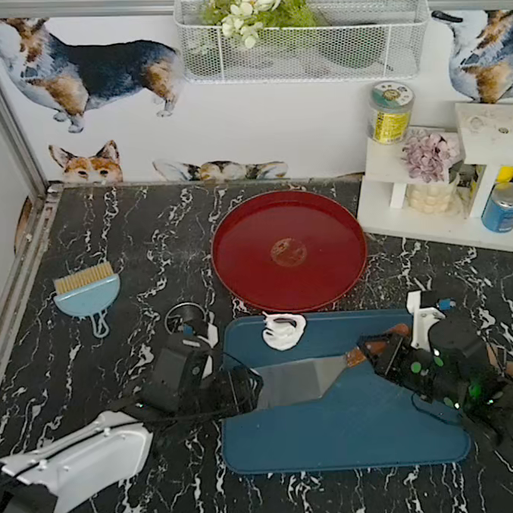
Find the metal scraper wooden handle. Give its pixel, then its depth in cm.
(282, 385), 88.8 cm
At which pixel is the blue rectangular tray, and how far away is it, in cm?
(362, 421), 89.5 cm
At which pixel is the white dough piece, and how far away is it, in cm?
(282, 331), 98.8 cm
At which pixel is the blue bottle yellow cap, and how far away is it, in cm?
(503, 207), 107.9 cm
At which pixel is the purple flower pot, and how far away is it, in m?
(433, 159), 0.967 m
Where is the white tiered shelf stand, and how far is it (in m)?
(499, 180), 1.085 m
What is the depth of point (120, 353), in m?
0.978
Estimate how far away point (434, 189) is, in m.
1.113
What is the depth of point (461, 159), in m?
0.977
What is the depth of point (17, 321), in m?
1.033
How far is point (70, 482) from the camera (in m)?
0.501
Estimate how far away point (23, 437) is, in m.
0.885
